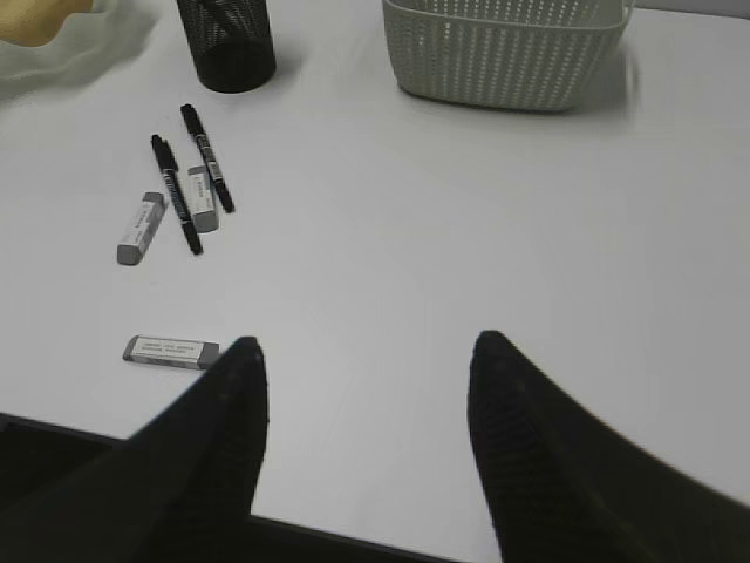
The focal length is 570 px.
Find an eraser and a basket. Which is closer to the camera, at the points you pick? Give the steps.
Eraser: at (189, 354), depth ≈ 35.4 cm
Basket: at (496, 53), depth ≈ 45.4 cm
Depths: 35.4 < 45.4
Closer to the camera: eraser
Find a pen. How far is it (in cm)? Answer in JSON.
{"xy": [168, 164], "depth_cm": 46.0}
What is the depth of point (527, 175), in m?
0.456
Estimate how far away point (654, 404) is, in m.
0.339
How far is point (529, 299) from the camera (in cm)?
38.4
